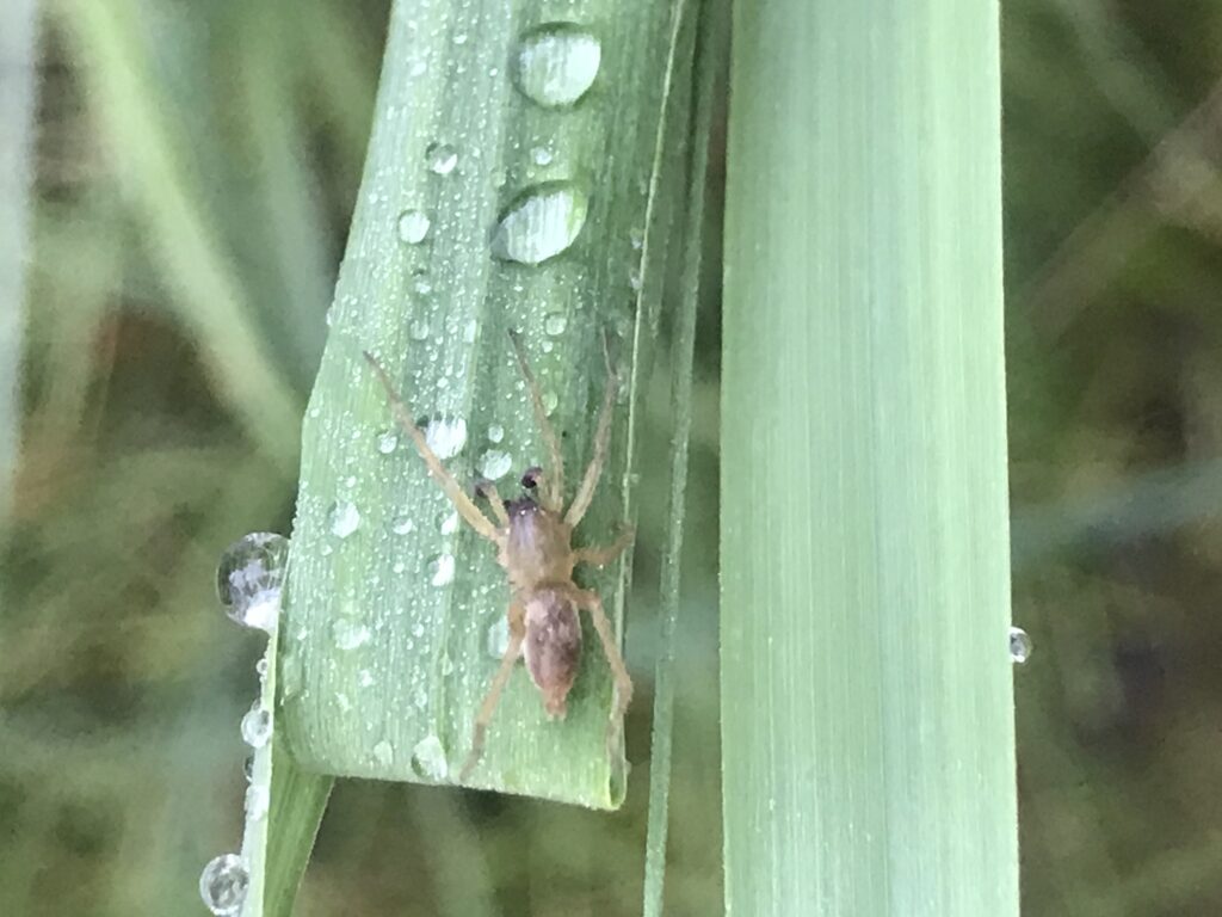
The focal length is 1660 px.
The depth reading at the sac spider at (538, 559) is 5.0 cm.
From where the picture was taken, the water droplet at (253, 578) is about 5.6 cm away.
